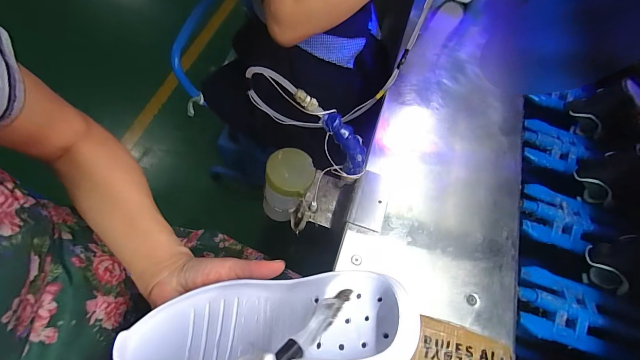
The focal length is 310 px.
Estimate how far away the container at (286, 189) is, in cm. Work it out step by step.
Opposite edges: (288, 148), (288, 221)
True size ~ 11.9 cm
Size in pixels = 221 - 148 = 73 px
Depth = focal length * true size / size in pixels = 310 * 11.9 / 73 = 50.5 cm
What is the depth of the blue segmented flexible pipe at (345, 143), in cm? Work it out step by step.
Opposite edges: (333, 112), (360, 174)
True size ~ 8.5 cm
Size in pixels = sqrt((360 - 333)**2 + (174 - 112)**2) = 68 px
Depth = focal length * true size / size in pixels = 310 * 8.5 / 68 = 38.8 cm
